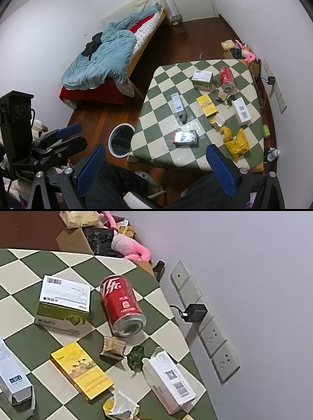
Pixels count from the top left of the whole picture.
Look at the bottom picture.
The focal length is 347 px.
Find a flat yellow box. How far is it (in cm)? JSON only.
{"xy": [82, 371], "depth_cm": 54.8}
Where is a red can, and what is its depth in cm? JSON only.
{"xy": [123, 306], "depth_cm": 59.6}
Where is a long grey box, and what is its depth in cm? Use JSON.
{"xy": [9, 370], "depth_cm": 48.1}
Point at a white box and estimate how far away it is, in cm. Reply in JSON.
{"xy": [170, 383], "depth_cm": 56.4}
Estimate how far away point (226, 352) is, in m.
0.952
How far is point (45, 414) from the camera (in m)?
0.500
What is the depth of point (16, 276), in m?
0.642
